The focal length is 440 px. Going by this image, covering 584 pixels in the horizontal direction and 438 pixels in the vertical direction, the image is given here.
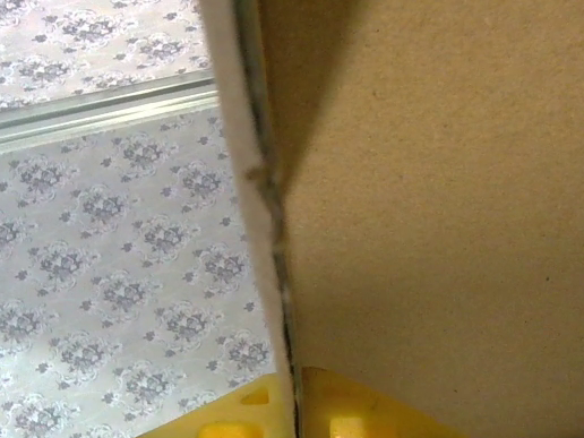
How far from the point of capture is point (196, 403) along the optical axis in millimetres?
540

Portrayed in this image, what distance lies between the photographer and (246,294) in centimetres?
57.4

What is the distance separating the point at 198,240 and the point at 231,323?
115 mm

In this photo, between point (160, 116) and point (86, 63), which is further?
point (160, 116)

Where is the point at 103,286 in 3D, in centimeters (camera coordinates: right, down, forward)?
(-23.7, 8.6, 55.2)

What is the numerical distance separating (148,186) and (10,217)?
173mm

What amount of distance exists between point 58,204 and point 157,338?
214 millimetres

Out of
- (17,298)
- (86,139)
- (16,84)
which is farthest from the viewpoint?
(86,139)

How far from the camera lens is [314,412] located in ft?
0.24

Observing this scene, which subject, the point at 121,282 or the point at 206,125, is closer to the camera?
the point at 121,282

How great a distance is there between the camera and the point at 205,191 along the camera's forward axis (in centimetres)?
59.2

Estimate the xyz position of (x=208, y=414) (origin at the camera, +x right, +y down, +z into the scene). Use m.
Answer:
(-0.014, 0.032, 0.072)

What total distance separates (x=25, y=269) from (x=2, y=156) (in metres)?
0.15

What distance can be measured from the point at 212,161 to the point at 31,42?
0.24m

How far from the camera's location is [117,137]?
588 mm

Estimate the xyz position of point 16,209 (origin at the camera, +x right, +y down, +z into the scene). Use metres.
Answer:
(-0.348, -0.011, 0.554)

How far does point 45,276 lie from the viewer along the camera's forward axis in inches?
21.43

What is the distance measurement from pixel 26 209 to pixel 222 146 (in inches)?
10.30

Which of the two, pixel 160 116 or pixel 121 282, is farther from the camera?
pixel 160 116

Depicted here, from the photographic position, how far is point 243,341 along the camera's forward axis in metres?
0.56

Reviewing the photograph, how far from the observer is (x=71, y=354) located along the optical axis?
0.53 m

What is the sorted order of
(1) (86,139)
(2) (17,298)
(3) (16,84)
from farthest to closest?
(1) (86,139)
(2) (17,298)
(3) (16,84)

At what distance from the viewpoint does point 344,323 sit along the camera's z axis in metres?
0.12
